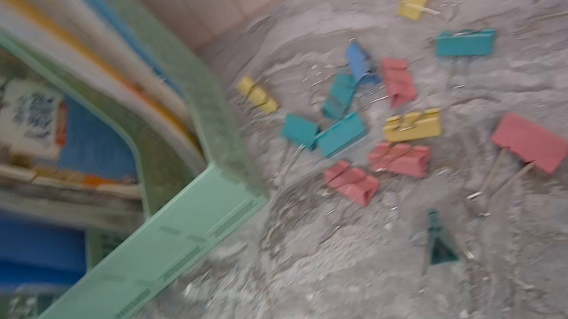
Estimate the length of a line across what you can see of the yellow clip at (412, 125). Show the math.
Real size ≈ 5.4 cm
Opposite edges: (382, 130), (440, 121)
Size in the image = √((440 - 382)² + (130 - 121)²) = 59 px
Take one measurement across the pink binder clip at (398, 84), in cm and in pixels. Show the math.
Real size ≈ 5.0 cm
Opposite edges: (391, 58), (404, 102)
Size in the image = √((404 - 391)² + (102 - 58)²) = 46 px
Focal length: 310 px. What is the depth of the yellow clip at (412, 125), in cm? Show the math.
Distance from the camera = focal length × real size / size in the image = 310 × 5.4 / 59 = 28.4 cm
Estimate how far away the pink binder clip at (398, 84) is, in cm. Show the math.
Distance from the camera = focal length × real size / size in the image = 310 × 5.0 / 46 = 33.7 cm
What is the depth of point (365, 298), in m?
0.268
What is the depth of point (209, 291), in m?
0.341
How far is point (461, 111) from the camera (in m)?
0.295
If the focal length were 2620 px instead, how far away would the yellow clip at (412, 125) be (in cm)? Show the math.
Distance from the camera = focal length × real size / size in the image = 2620 × 5.4 / 59 = 239.8 cm
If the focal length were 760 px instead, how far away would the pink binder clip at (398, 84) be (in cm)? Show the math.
Distance from the camera = focal length × real size / size in the image = 760 × 5.0 / 46 = 82.6 cm
